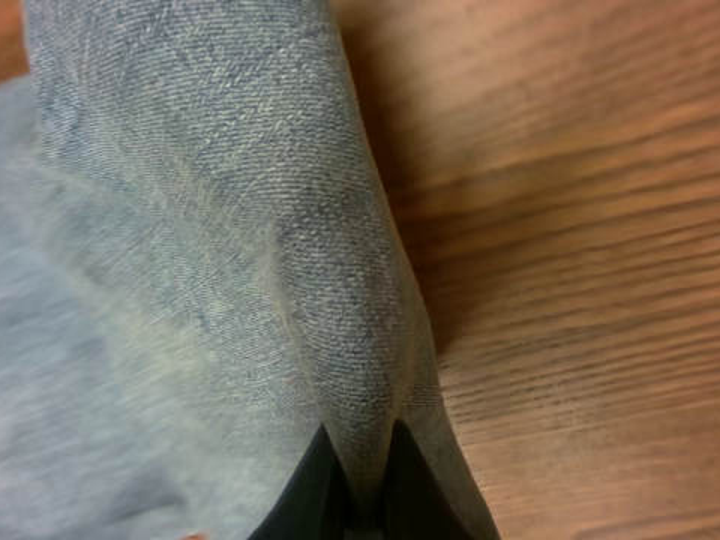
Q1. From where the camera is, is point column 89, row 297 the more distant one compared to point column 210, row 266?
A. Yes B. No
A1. A

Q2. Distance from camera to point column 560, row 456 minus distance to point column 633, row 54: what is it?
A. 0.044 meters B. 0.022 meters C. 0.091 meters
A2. A

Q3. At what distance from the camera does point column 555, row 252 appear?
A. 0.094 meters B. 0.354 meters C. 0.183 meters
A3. C

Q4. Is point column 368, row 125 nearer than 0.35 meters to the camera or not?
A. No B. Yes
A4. B

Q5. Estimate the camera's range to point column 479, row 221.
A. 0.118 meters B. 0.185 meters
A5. B

